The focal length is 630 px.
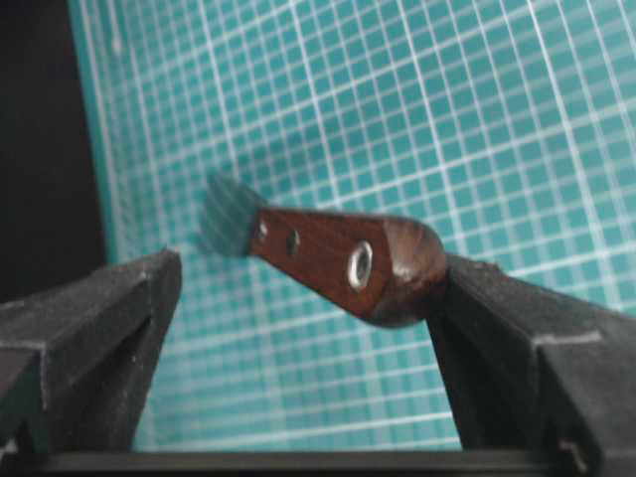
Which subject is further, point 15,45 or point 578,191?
point 15,45

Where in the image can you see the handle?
[348, 262]

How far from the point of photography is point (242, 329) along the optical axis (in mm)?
321

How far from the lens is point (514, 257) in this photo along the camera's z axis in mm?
264

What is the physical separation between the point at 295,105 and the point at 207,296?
109mm

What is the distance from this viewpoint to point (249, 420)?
0.314 meters

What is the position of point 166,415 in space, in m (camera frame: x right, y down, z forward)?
(-0.075, 0.097, 0.338)

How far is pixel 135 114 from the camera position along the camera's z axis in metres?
0.367

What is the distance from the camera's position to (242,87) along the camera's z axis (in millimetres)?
334

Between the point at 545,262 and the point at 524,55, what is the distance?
0.089 metres

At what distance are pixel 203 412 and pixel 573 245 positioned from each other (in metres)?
0.197

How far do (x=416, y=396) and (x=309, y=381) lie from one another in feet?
0.173

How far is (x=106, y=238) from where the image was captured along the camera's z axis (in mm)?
369

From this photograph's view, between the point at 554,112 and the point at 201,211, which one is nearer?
the point at 554,112

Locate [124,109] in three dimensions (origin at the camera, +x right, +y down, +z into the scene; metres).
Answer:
(-0.107, -0.074, 0.372)

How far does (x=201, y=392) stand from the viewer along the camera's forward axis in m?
0.329

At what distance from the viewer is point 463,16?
28.2 cm
